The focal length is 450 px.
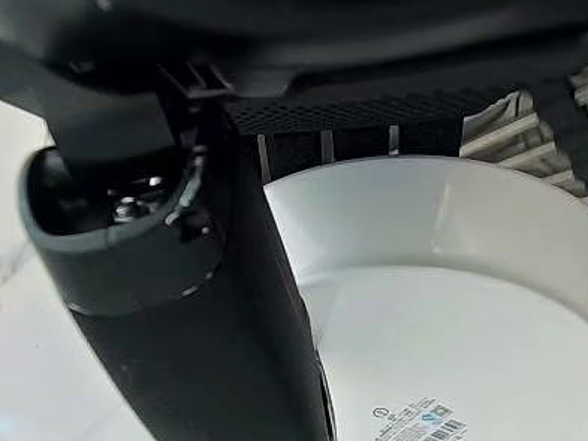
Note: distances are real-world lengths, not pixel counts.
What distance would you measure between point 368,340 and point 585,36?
0.354 feet

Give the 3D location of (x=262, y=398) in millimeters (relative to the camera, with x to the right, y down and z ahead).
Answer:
(-5, 28, 70)

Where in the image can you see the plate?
[481,349]

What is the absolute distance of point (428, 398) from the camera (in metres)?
0.155

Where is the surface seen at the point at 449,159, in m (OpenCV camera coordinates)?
(0.041, -0.016, 0.120)

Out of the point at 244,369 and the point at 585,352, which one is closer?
the point at 244,369

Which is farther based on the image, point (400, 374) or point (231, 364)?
point (400, 374)

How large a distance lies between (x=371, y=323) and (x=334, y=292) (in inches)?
0.69

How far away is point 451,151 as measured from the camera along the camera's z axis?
0.415ft

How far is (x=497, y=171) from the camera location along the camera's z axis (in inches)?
4.92

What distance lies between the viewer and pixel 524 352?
139 millimetres

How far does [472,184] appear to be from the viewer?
122 mm

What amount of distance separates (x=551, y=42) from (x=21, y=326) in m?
0.448

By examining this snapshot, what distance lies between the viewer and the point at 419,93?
0.224ft

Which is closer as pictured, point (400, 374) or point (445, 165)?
point (445, 165)

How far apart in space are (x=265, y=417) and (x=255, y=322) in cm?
1.9

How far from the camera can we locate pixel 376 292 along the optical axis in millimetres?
131

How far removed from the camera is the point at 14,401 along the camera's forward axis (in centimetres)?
38.2
